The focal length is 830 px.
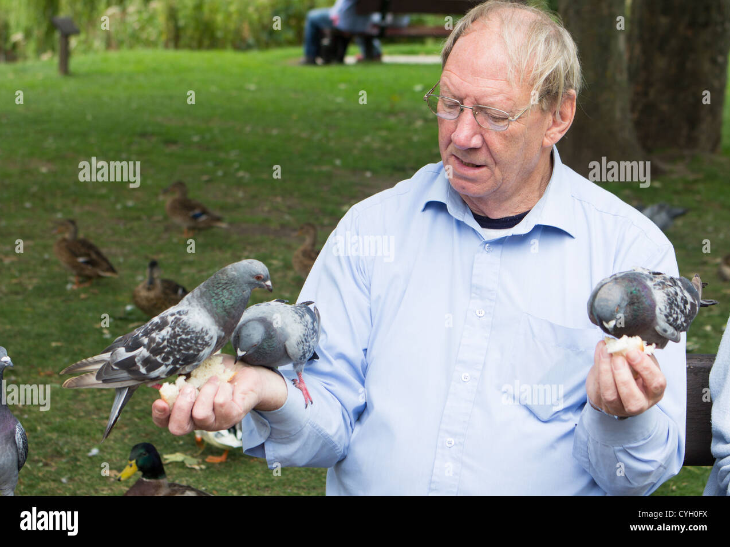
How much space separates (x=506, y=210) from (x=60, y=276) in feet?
17.8

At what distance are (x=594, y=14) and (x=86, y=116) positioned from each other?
6.82 metres

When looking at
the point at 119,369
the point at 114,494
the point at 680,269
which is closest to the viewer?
the point at 119,369

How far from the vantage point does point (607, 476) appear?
2.18 m

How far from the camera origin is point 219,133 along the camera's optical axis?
10895 millimetres

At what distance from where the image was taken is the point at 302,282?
701 centimetres

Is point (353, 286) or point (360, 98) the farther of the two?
point (360, 98)

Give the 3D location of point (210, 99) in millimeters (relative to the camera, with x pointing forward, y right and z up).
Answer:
(12590, -2350, 2660)

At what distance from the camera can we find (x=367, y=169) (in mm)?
9602

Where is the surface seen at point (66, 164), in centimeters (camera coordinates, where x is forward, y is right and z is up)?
(946, -343, 125)

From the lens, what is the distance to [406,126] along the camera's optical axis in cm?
1165

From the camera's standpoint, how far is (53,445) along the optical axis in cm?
456

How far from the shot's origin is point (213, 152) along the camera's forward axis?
33.3ft

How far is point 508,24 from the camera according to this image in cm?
239

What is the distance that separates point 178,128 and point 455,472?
939 cm

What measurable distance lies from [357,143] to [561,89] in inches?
326

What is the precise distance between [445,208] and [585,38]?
6.76 metres

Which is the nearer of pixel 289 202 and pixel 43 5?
pixel 289 202

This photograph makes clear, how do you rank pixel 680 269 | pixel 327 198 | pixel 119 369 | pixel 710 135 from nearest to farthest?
pixel 119 369
pixel 680 269
pixel 327 198
pixel 710 135

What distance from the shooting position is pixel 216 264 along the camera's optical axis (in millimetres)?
7252

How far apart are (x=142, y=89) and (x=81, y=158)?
13.2 ft

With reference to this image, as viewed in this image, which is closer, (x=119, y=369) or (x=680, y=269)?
(x=119, y=369)

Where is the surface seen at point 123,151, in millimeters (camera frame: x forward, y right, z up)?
(9682, -2829, 1434)
